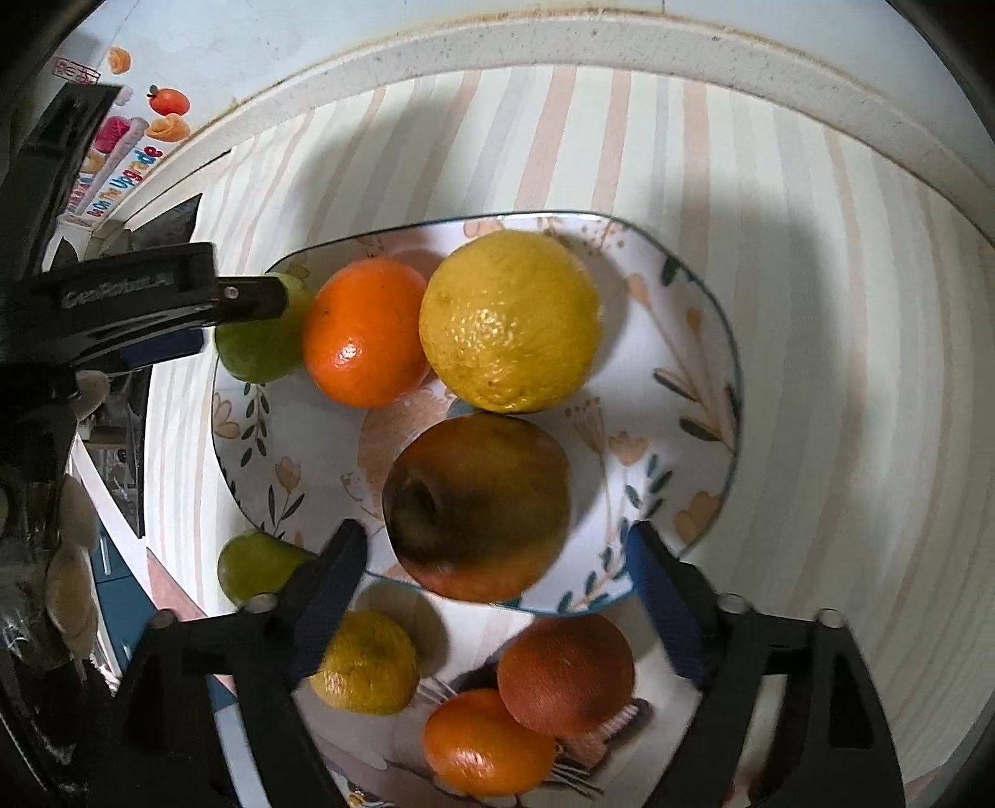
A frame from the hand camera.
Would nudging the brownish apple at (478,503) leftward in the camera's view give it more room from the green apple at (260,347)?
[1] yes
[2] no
2
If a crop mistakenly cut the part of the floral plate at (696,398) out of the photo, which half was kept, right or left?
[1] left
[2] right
1
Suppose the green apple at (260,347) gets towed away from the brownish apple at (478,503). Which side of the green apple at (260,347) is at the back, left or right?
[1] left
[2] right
2
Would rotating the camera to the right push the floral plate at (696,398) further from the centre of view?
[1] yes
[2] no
2
